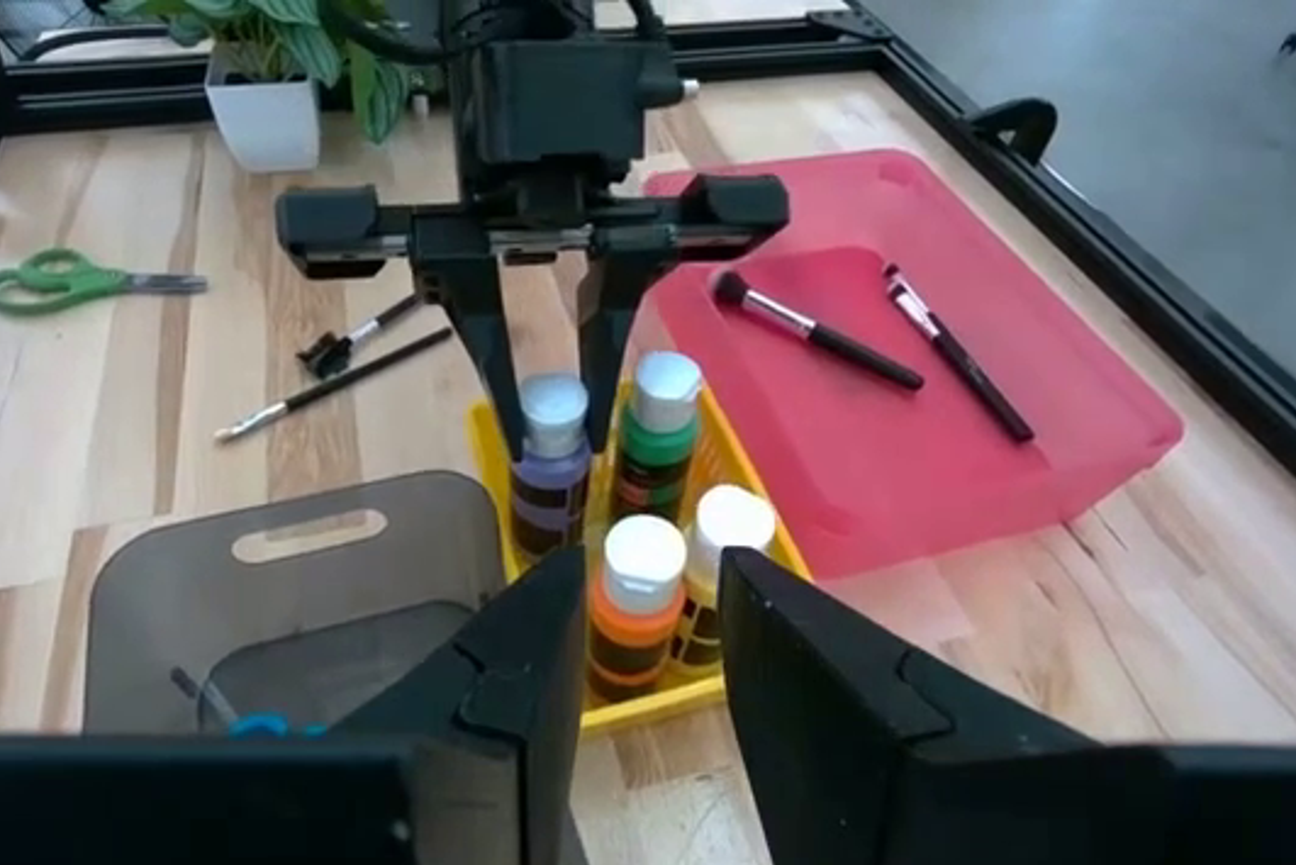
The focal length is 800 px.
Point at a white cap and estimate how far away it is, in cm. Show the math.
Location: (641, 549)
Endpoints: (645, 515), (645, 615)
Size in the image = 615 - 515 = 100 px
Physical size: about 3.3 cm
Depth = focal length * physical size / size in the image = 800 * 3.3 / 100 = 26.4 cm
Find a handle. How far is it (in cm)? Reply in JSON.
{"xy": [848, 349], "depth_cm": 46.4}
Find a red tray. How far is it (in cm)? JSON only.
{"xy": [902, 483], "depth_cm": 41.5}
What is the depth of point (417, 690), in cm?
6.6
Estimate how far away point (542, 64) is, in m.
0.225
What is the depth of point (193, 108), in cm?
61.1
